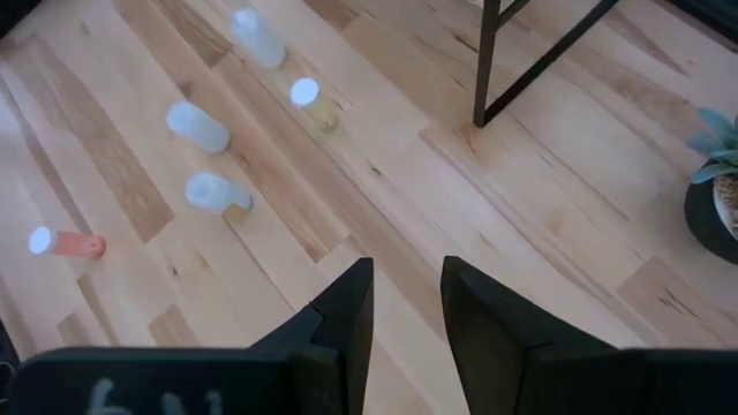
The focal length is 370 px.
(1) Measured horizontally, which is nearer the right border of the photo: the potted plant or the pale translucent bottle at (311, 102)?
Solution: the potted plant
(2) If this photo were rotated 90 degrees counterclockwise, would the white bottle at (190, 122) be below or above the pale translucent bottle at (311, 102)?
Solution: below
(3) With x increasing to the right across the image, is the x-coordinate of the white bottle at (190, 122) greater than that of the potted plant?
Solution: no
(4) After a quarter turn clockwise of the image, which of the potted plant or the white bottle at (190, 122) lies closer to the right edge?
Solution: the white bottle
